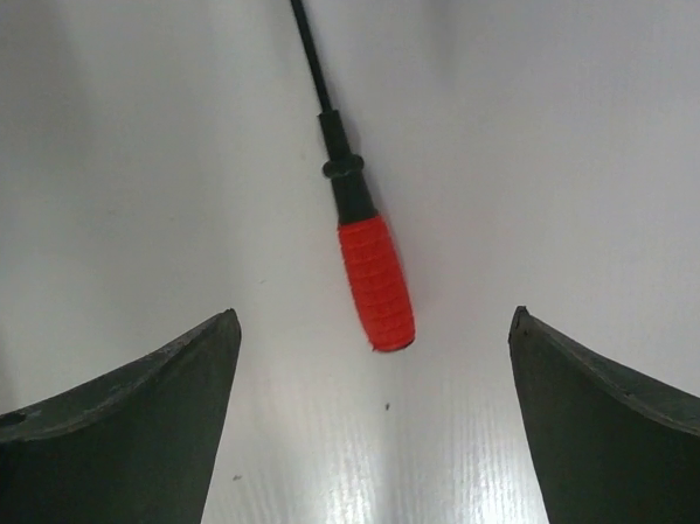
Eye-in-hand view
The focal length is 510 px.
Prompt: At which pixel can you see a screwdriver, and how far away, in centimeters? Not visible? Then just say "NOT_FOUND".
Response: [375, 281], 20.8 cm

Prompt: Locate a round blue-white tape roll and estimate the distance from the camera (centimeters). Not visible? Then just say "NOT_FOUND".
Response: NOT_FOUND

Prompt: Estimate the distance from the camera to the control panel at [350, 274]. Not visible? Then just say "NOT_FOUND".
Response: NOT_FOUND

